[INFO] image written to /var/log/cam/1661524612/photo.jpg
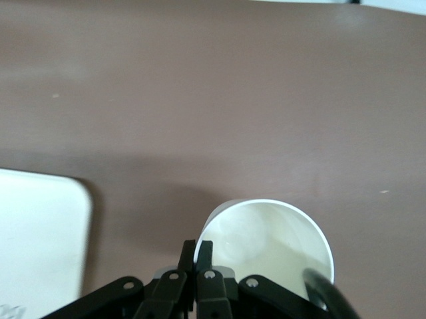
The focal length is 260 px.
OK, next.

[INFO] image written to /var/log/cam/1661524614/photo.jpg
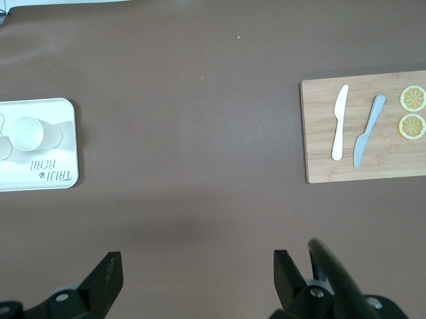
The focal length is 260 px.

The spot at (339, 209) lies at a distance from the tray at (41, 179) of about 73.2 centimetres.
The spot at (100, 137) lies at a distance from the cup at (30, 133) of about 14.4 centimetres.
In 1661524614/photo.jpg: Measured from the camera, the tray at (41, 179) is 63.5 centimetres away.
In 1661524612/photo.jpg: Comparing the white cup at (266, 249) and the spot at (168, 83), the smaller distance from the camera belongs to the white cup at (266, 249).
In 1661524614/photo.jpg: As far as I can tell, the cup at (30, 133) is 56.9 centimetres from the camera.
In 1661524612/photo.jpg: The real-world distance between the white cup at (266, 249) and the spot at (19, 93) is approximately 31.6 centimetres.
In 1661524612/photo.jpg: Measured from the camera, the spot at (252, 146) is 28.7 centimetres away.
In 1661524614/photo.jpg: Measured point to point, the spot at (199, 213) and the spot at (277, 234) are 19.2 centimetres apart.
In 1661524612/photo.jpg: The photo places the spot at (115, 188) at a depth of 28.7 centimetres.
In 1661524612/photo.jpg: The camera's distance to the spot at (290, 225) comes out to 18.6 centimetres.
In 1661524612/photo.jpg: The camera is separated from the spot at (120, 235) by 28.5 centimetres.
